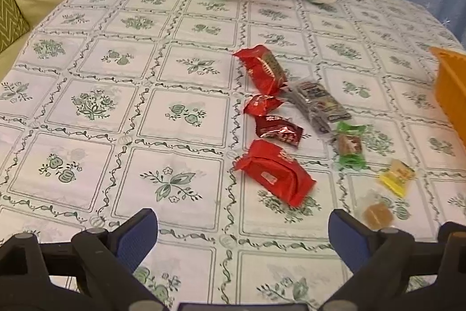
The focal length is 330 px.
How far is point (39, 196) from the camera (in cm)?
23.3
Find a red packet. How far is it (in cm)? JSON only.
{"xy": [266, 162], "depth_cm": 26.6}
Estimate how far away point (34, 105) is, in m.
0.299
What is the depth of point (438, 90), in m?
0.411
